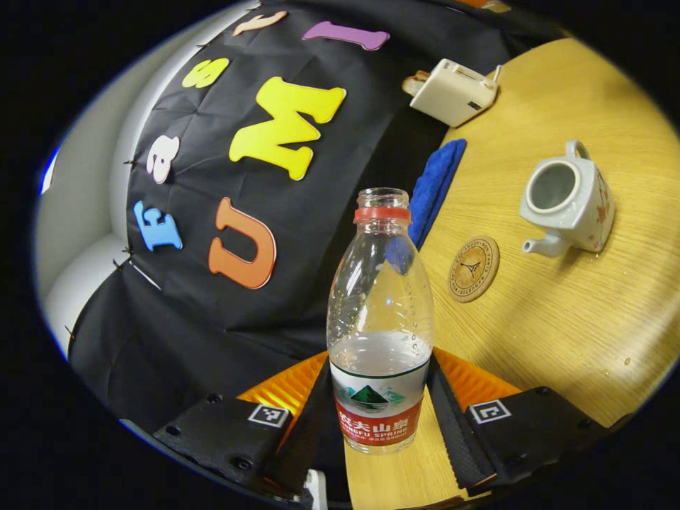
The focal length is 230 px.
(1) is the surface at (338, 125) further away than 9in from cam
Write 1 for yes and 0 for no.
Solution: 1
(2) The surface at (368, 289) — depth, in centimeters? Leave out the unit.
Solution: 9.4
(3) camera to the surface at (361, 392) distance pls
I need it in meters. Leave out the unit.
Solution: 0.088
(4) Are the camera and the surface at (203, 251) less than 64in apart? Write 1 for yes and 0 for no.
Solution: 1
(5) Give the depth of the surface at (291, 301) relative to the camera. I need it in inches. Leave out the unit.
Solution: 27.7
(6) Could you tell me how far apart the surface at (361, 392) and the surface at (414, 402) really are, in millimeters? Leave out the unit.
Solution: 32
